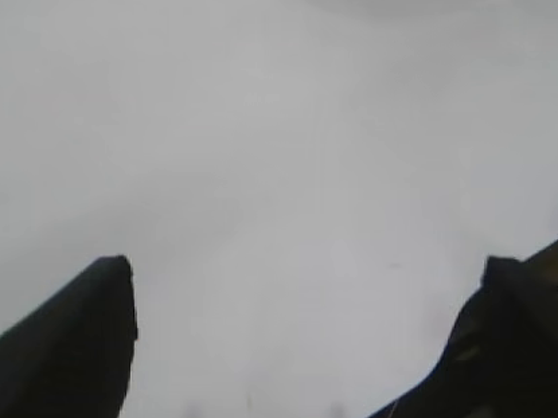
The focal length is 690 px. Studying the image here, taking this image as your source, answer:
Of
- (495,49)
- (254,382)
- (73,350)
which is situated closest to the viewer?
(73,350)

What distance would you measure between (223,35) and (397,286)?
0.193m

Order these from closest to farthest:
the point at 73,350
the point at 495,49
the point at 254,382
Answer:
1. the point at 73,350
2. the point at 254,382
3. the point at 495,49

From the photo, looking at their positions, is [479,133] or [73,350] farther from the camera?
[479,133]

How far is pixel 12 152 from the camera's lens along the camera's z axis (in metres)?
0.424

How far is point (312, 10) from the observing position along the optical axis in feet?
1.460

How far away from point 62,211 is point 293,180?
135mm

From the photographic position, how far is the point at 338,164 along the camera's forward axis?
411 mm

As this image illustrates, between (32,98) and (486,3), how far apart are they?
0.295 m

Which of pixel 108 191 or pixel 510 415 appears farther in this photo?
pixel 108 191

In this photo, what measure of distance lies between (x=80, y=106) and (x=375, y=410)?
24.9 cm

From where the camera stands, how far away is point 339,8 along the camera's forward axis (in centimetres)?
44.4

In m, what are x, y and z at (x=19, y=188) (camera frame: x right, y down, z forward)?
(-0.152, -0.012, 0.417)

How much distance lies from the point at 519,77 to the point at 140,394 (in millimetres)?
289

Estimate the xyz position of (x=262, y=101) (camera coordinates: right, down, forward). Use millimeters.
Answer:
(-10, -67, 426)

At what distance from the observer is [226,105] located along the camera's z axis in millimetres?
426

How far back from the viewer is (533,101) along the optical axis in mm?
419

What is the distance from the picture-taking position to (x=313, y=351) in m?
0.380

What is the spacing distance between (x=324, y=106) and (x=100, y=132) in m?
0.138

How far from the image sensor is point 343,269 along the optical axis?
393 mm

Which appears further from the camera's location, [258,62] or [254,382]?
[258,62]

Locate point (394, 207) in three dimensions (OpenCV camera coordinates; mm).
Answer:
(67, -1, 402)

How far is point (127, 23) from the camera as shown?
44.8 centimetres
